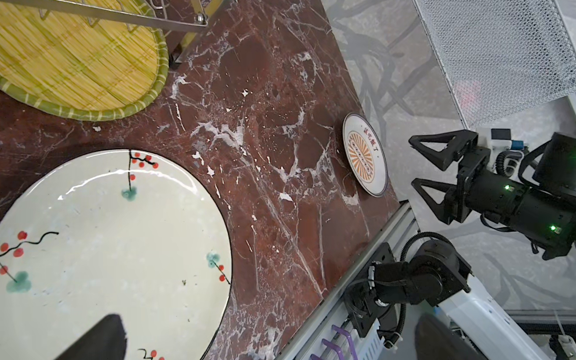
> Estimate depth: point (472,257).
30 inches.
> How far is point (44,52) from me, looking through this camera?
9 inches.
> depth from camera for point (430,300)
19 inches.
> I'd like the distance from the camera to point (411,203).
32 inches.
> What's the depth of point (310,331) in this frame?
16 inches.
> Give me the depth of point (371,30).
30 inches.
